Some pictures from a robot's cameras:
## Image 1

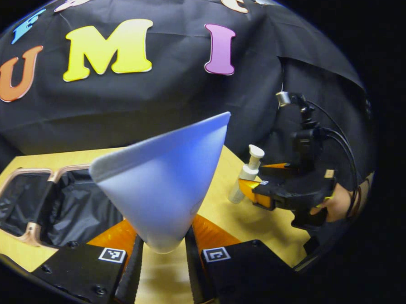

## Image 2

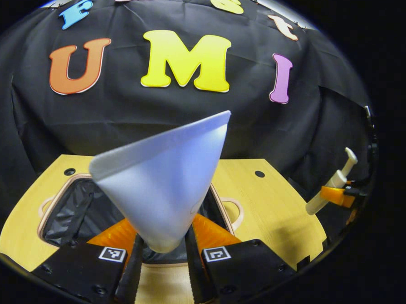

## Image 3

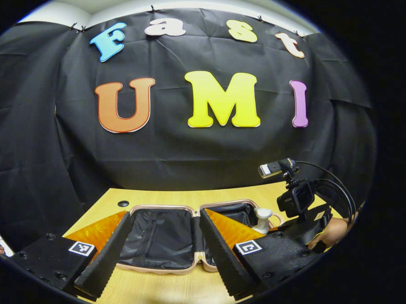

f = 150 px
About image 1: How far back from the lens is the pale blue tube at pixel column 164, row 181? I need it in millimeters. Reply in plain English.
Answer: The pale blue tube at pixel column 164, row 181 appears at a camera distance of 53 millimetres.
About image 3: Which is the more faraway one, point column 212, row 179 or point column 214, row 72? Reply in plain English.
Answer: From the camera's viewpoint, the farther of point column 212, row 179 and point column 214, row 72 is point column 212, row 179.
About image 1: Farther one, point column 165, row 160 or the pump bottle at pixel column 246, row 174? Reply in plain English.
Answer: Between point column 165, row 160 and the pump bottle at pixel column 246, row 174, the one lying at greater depth is the pump bottle at pixel column 246, row 174.
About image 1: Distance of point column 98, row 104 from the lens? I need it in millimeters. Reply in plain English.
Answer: The image puts point column 98, row 104 at a depth of 385 millimetres.
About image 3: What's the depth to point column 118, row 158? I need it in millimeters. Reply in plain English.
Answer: The scene depth at point column 118, row 158 is 579 millimetres.
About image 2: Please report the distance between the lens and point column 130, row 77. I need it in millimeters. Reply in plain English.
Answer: The range from the camera to point column 130, row 77 is 398 millimetres.
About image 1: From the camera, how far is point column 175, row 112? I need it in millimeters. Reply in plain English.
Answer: Point column 175, row 112 lies at roughly 541 millimetres from the camera.
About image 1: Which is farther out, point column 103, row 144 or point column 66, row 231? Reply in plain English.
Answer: Comparing point column 103, row 144 with point column 66, row 231, the object at greater depth is point column 103, row 144.
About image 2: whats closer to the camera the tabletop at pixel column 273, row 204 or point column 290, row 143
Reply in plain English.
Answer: The nearer to the camera, of the tabletop at pixel column 273, row 204 and point column 290, row 143, is the tabletop at pixel column 273, row 204.
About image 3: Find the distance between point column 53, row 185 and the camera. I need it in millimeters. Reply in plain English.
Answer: The distance between the lens and point column 53, row 185 is 370 millimetres.
